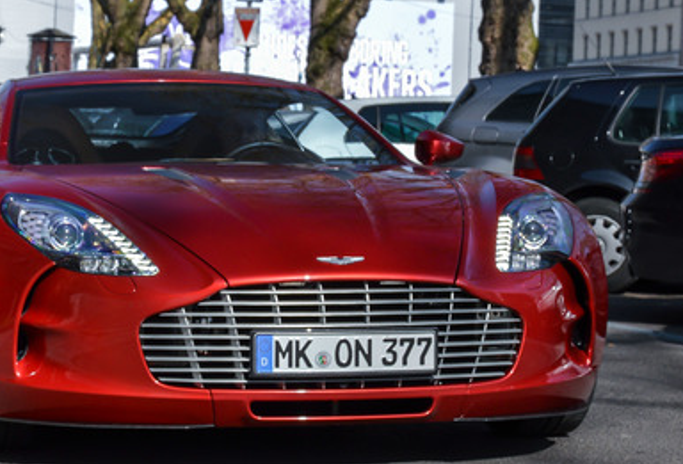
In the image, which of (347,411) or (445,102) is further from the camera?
(445,102)

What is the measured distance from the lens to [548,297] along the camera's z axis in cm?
568

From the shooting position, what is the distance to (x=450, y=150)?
704 centimetres

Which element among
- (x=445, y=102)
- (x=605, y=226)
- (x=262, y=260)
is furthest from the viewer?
(x=445, y=102)

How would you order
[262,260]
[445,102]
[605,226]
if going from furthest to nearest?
[445,102] > [605,226] > [262,260]

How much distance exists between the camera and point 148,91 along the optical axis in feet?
23.0

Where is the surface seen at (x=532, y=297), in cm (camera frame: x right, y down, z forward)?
(57, 20, 563)

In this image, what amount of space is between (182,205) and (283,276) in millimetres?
524

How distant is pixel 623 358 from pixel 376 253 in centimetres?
352

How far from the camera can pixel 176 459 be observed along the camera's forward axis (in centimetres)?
579

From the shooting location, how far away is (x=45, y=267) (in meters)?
5.43

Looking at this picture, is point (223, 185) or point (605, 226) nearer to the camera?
point (223, 185)

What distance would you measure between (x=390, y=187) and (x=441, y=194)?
0.58 feet

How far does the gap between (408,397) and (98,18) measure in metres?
38.1

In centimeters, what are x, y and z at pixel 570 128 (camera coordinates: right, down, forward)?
(158, -72, 1299)

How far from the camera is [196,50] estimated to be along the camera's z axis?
31.4 m

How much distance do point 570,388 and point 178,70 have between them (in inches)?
98.7

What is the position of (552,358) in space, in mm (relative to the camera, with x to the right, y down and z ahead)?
(640, 384, 5705)

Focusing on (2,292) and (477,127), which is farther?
(477,127)

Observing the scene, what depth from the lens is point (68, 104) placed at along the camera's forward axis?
6.90 m

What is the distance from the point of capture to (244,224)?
551 centimetres

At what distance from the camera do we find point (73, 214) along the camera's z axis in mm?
5562

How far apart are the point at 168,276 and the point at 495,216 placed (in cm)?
110
